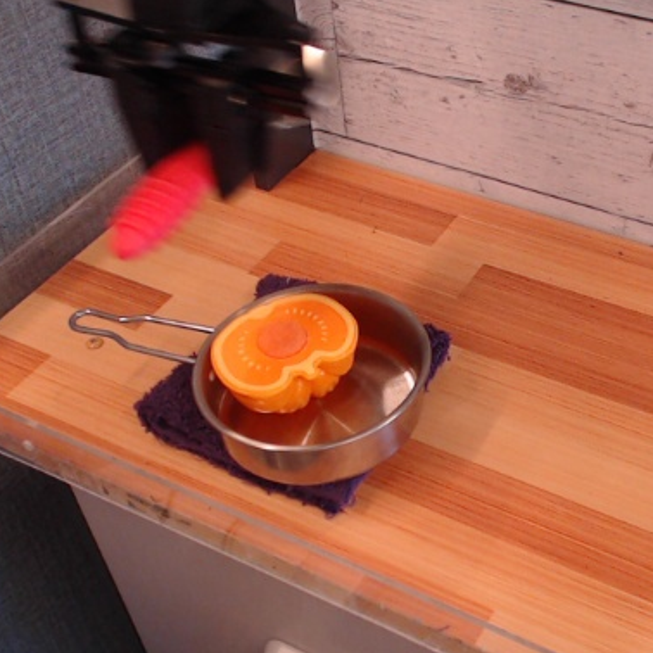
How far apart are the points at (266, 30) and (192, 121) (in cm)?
7.0
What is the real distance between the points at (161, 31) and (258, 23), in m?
0.032
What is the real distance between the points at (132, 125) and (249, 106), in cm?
4.9
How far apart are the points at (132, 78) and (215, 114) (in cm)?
3.3
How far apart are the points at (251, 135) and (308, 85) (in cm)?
4.3
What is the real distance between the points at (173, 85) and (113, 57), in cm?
2.2
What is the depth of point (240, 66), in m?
0.359
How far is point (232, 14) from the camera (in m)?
0.359
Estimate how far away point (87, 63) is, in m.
0.386
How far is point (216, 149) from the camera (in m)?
0.377
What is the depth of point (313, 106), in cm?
36.3
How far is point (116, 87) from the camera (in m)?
0.375
